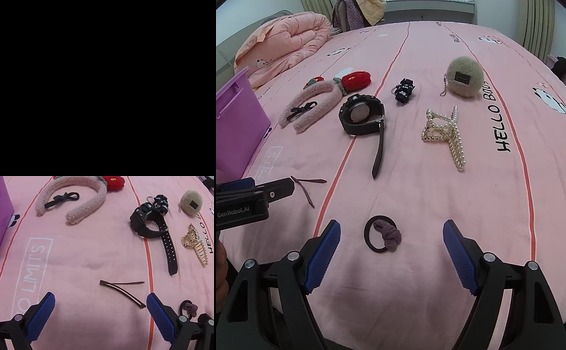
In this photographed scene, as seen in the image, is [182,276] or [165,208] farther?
[165,208]

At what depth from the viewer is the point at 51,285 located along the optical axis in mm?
149

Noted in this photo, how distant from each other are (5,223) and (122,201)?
0.27m

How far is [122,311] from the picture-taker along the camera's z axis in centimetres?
14.6

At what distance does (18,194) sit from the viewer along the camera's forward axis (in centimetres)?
23.1

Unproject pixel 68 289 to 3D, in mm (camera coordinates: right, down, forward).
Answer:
(-52, 36, 150)

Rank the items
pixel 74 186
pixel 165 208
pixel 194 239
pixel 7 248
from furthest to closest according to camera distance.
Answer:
pixel 74 186
pixel 165 208
pixel 194 239
pixel 7 248

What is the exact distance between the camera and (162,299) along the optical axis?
0.524 feet

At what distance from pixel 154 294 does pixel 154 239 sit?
0.423ft

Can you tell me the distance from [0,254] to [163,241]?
12.30 inches

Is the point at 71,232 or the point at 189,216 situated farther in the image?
the point at 189,216

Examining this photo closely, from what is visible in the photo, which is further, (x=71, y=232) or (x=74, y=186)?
(x=74, y=186)

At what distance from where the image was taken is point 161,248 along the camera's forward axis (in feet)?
0.65

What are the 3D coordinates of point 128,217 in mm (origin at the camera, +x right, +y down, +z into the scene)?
(43, -90, 217)

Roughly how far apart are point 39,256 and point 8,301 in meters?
0.09

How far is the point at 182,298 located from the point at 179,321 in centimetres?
12.6

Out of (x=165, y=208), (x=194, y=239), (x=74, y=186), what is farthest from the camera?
(x=74, y=186)

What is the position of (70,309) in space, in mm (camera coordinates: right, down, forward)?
(-48, 62, 139)

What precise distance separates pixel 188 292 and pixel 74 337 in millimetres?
197

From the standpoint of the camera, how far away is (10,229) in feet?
0.59

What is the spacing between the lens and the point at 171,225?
0.739ft

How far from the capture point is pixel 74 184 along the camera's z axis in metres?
0.25

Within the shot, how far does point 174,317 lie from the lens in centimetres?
7.2
